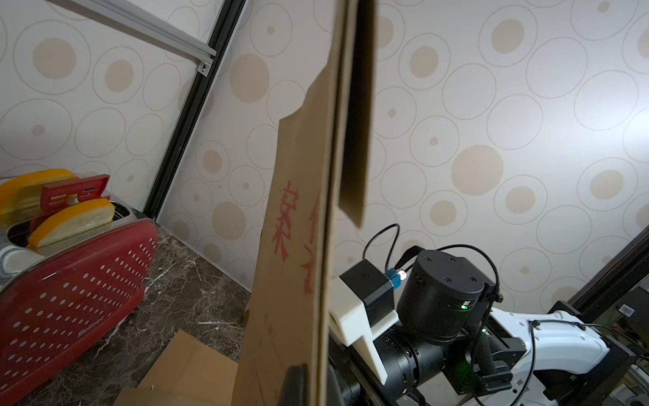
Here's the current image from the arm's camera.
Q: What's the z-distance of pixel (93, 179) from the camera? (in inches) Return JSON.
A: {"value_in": 13.8}
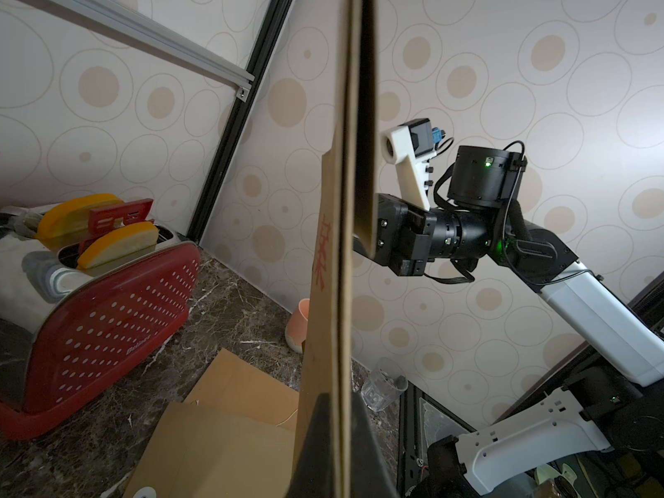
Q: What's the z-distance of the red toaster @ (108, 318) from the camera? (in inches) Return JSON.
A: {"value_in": 13.4}
